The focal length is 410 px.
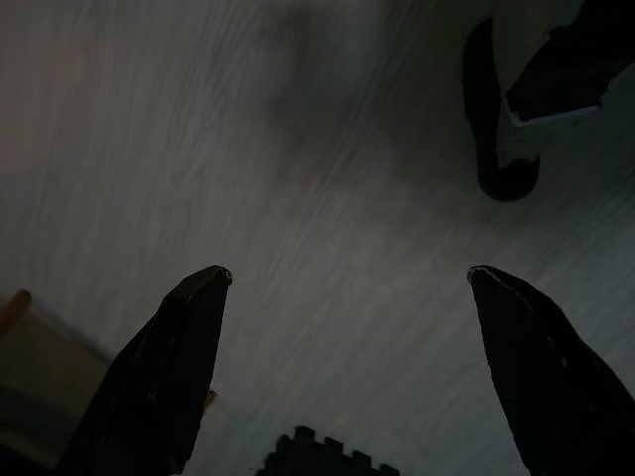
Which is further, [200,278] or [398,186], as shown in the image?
[398,186]

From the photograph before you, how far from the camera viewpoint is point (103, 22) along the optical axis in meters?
0.432

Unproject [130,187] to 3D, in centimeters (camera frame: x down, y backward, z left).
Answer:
(-6.3, -52.1, 24.6)

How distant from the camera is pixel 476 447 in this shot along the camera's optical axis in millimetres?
633

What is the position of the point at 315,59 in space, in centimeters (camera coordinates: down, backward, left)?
(-18.9, -43.2, 0.6)

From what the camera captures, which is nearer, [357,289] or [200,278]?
[200,278]

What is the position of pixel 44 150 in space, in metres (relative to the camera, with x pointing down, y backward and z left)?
(-0.109, -0.507, 0.348)

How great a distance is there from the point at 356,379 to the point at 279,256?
228 mm

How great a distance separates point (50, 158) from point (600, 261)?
0.692 meters

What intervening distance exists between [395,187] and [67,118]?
0.402 m

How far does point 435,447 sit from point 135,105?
656mm

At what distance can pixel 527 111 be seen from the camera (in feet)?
0.891

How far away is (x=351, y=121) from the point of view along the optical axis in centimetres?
45.6

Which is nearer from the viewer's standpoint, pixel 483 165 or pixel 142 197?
pixel 483 165

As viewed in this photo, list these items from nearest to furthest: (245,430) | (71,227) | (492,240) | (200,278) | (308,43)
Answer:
1. (200,278)
2. (308,43)
3. (492,240)
4. (71,227)
5. (245,430)

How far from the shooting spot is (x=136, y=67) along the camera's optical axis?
44.8cm

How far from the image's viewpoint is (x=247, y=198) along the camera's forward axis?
50.9 centimetres

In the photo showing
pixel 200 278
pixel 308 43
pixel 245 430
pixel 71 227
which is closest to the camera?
pixel 200 278

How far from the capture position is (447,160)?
46.0 centimetres

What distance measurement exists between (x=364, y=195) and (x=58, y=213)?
41.7 cm

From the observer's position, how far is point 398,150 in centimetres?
46.3

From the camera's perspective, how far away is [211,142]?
48.2 centimetres

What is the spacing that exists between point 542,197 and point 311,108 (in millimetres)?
284
